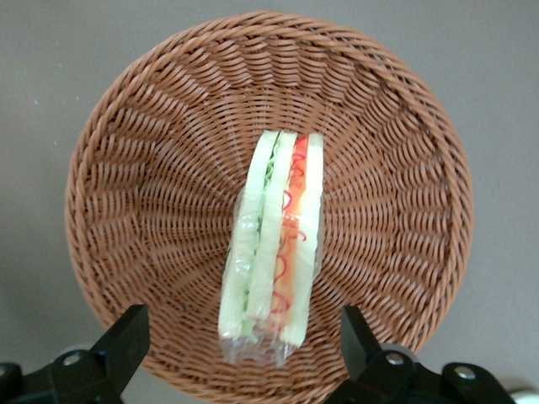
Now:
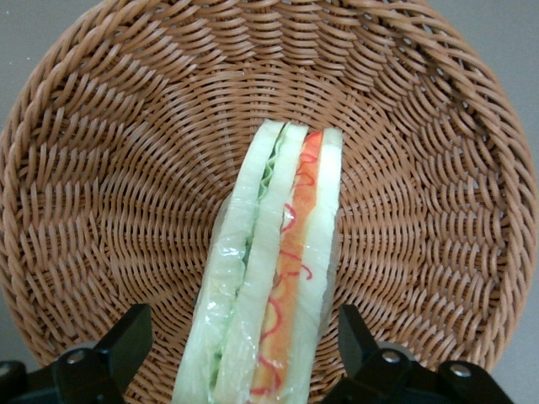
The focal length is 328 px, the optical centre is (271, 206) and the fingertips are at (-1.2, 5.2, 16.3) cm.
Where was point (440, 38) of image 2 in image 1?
[387, 63]
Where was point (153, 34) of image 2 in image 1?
[177, 75]
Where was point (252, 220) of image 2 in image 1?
[261, 203]
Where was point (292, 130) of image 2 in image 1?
[285, 137]
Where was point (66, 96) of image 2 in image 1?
[116, 125]
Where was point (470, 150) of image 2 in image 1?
[418, 141]
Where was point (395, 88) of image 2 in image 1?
[360, 99]
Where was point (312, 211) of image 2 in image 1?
[303, 194]
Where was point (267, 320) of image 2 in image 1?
[277, 268]
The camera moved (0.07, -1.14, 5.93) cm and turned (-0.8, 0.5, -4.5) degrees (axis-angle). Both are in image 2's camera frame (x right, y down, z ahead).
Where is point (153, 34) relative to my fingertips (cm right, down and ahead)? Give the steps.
In image 1: (177, 75)
Lens distortion: small
Corrected for the turn = (177, 75) rotated by (0.8, -0.5, 4.5) degrees = (184, 62)
Shift in x = 184 - 153 = 31 px
Pixels from centre = 184 - 271 = -87 px
Depth = (focal length * move right - pixels from centre * move ahead) / shift = (328 * 0.07 - (-87) * 5.93) / 31 = (22.96 - (-515.91)) / 31 = 538.87 / 31 = 17.4 cm
Right of the camera = (x - centre x) * depth / focal length = (153 - 271) * 17.4 / 328 = -6.3 cm
Down from the camera = (y - centre y) * depth / focal length = (34 - 206) * 17.4 / 328 = -9.1 cm
From the fingertips = (right, down, depth) - fingertips = (-6.3, -9.1, 17.4) - (-1.2, 5.2, 16.3) = (-5.1, -14.3, 1.1) cm
Between the fingers? no
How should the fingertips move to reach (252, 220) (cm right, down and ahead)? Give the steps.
In image 1: (261, 203)
Lens distortion: small
Corrected for the turn = (261, 203) rotated by (0.8, -0.5, 4.5) degrees = (259, 198)
Shift in y = 198 - 220 = -22 px
Pixels from centre = 198 - 206 = -8 px
Depth = (focal length * move down - pixels from centre * move ahead) / shift = (328 * (-1.14) - (-8) * 5.93) / (-22) = (-373.92 - (-47.44)) / (-22) = -326.48 / (-22) = 14.8 cm
Right of the camera = (x - centre x) * depth / focal length = (252 - 271) * 14.8 / 328 = -0.9 cm
Down from the camera = (y - centre y) * depth / focal length = (220 - 206) * 14.8 / 328 = 0.6 cm
From the fingertips = (right, down, depth) - fingertips = (-0.9, 0.6, 14.8) - (-1.2, 5.2, 16.3) = (0.3, -4.6, -1.5) cm
Between the fingers? no
